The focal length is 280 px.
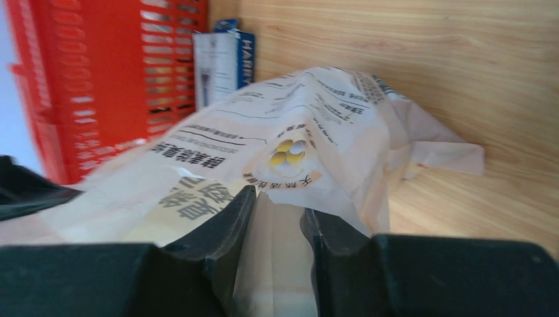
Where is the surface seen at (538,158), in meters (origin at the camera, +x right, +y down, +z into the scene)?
(0.192, 0.001, 0.205)

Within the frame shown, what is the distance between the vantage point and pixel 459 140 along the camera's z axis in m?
0.231

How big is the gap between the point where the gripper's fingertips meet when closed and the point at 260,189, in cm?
1.7

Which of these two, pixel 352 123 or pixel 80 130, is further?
pixel 80 130

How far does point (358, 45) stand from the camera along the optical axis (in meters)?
0.287

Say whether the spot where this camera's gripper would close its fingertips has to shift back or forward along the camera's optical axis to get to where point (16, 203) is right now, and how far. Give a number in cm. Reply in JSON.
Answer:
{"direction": "forward", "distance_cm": 3.6}

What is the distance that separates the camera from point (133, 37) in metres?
0.382

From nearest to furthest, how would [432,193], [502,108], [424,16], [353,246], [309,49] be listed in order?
[353,246] → [502,108] → [424,16] → [432,193] → [309,49]

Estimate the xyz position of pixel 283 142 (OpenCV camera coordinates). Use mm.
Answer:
(4, -8, 159)

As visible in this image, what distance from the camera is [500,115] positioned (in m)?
0.216

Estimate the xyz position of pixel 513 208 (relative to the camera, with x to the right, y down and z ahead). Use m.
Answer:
(0.188, 0.041, 0.221)

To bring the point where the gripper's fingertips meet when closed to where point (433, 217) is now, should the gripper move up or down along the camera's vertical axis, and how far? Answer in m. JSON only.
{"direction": "down", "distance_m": 0.040}

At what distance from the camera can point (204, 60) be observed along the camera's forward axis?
0.434 meters

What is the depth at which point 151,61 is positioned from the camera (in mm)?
413

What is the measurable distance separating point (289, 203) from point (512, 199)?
0.675 ft

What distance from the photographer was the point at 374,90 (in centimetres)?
22.6

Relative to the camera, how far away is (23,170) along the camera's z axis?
21.8cm

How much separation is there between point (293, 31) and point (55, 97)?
29.7 centimetres

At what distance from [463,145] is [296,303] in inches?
8.33

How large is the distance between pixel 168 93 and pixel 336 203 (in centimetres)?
40.1

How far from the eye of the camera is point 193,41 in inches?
17.88

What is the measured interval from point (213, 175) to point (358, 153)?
8.5 cm

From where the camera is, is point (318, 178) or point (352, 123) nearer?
point (318, 178)

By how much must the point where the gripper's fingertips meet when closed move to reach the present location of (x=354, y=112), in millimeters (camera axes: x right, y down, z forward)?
(61, -49, 50)

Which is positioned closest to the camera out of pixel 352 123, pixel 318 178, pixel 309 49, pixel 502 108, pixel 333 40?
pixel 318 178

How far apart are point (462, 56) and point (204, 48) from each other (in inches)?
13.48

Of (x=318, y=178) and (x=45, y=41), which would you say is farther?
(x=45, y=41)
